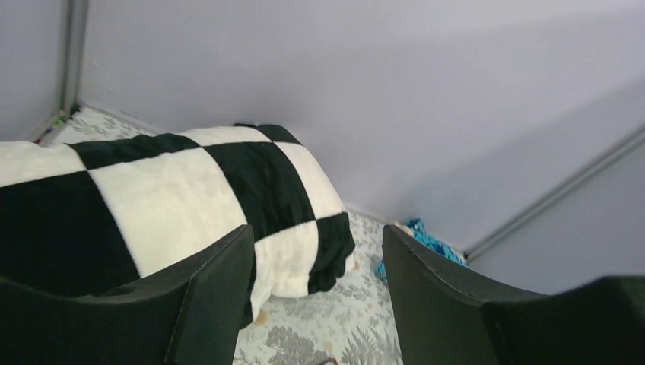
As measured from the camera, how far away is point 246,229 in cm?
14.2

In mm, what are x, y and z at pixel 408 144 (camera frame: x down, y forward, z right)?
(-101, 803, 208)

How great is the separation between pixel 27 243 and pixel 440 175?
0.83 m

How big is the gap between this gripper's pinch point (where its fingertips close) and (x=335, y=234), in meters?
0.45

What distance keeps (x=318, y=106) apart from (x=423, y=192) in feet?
1.32

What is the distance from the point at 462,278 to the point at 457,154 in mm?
817

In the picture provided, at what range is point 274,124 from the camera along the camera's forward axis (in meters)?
0.74

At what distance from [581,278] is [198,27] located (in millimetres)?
1053

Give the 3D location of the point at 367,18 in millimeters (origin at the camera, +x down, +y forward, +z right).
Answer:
(-309, 601, 81)

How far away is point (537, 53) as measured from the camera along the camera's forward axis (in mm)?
660

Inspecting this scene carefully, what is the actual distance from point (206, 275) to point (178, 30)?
64.3 cm

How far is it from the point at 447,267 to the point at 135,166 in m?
0.39

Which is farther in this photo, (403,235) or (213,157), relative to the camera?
(213,157)

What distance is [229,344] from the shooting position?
0.362 ft

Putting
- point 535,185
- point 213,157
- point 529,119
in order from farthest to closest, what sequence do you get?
point 535,185, point 529,119, point 213,157

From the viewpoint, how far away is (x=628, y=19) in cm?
62.3

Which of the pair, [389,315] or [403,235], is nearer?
[403,235]

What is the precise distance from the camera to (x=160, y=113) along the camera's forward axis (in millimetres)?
711

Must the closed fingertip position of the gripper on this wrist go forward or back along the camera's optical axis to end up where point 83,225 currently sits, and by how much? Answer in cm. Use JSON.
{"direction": "forward", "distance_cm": 16.4}

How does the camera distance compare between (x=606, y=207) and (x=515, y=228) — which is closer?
(x=606, y=207)

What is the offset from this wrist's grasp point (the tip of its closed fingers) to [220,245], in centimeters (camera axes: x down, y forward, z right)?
(0.2, -3.7, -3.3)

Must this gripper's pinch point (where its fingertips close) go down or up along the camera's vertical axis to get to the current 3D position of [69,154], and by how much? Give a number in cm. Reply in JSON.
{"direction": "up", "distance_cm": 5.4}

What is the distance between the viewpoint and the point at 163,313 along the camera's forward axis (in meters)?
0.06

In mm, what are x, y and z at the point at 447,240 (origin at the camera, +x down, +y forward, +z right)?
(181, 1079, 408)

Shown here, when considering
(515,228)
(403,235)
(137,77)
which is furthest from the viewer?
(515,228)

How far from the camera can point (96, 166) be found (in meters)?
0.36

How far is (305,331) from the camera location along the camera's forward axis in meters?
0.58
